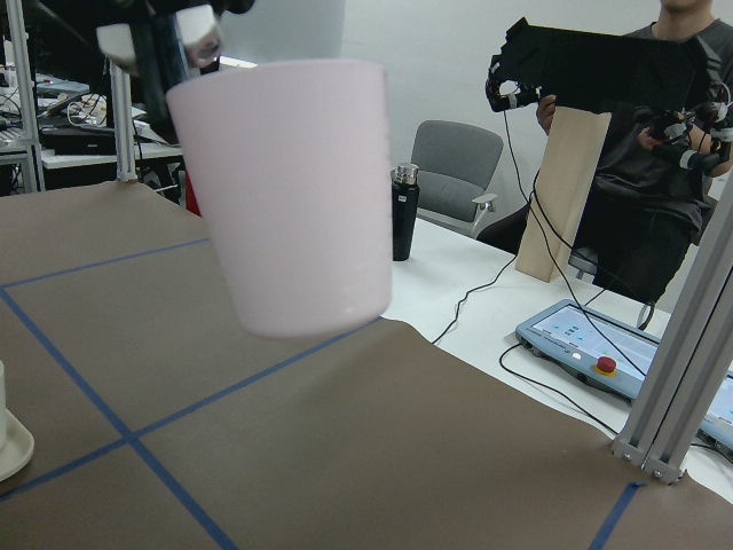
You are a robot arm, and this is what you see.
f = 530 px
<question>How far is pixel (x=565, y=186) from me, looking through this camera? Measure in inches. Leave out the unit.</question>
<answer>47.0</answer>
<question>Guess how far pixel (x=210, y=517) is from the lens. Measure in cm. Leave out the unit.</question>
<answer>46.7</answer>
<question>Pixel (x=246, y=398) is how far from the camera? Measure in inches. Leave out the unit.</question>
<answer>24.2</answer>
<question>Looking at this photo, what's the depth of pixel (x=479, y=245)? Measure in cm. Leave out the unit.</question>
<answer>143.5</answer>
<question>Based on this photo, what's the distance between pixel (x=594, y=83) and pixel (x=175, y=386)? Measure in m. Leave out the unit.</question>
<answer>0.994</answer>
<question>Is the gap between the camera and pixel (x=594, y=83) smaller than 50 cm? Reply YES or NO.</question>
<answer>NO.</answer>
